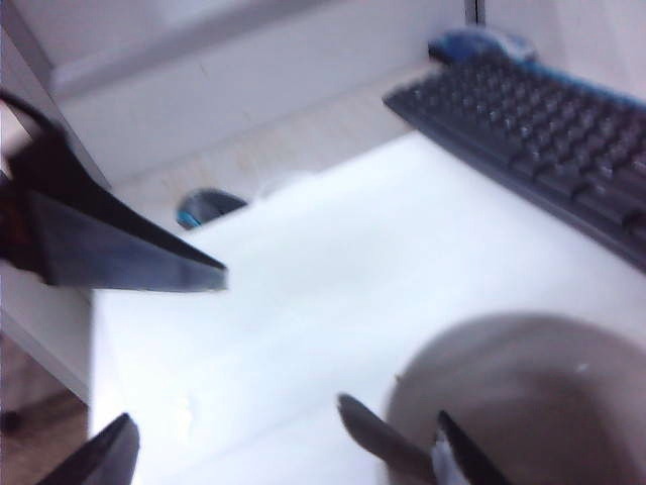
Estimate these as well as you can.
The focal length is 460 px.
What is the depth value of the spot at (377, 345)? (in millimetres) A rough figure will do. Leave out the unit.

294

How far does the camera sit from the spot at (142, 21)? (in millimetres) A rough figure will do. Leave out the unit.

541

Pick the nearer of the spot at (234, 166) and the spot at (606, 267).

spot at (606, 267)

Which one is closer to the lens, the spot at (360, 152) or the spot at (28, 407), in this image?

spot at (360, 152)

please estimate depth for the spot at (341, 258)
(in millimetres) A rough figure will do. Leave out the unit.

363

Straight-line distance, the spot at (341, 258) to the spot at (28, 407)? (in millimetres) A rough figure will do. Leave out the unit.

1141

